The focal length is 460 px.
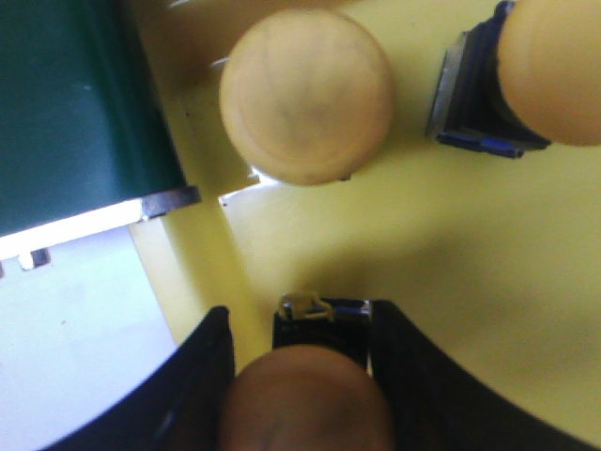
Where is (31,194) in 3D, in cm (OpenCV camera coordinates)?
(-6.4, -0.5, 11.3)

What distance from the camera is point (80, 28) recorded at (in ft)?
0.361

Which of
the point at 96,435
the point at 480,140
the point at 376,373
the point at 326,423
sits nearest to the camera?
the point at 96,435

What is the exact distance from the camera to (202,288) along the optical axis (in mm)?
157

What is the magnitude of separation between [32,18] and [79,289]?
0.113 metres

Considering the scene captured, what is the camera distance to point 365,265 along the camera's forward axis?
180 mm

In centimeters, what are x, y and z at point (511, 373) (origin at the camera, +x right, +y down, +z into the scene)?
(8.3, 6.2, 18.1)

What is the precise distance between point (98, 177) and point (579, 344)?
0.591ft

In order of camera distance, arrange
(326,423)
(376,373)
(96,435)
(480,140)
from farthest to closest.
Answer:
(480,140)
(376,373)
(326,423)
(96,435)

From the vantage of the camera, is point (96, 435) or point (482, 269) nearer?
point (96, 435)

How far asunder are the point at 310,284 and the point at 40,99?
0.112m

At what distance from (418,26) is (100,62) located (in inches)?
4.52

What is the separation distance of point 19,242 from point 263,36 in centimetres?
7.7

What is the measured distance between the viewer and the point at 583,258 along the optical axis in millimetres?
176

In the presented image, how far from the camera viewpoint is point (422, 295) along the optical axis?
180mm

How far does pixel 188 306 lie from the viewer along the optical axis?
155 millimetres

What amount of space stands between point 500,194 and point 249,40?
0.387ft

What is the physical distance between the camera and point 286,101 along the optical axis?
0.101m

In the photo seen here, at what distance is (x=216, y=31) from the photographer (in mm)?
160

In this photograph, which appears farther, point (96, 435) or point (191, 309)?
point (191, 309)

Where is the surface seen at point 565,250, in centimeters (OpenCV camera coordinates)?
(10.1, 1.3, 17.6)

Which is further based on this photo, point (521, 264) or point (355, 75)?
point (521, 264)

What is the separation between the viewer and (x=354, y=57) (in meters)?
0.099
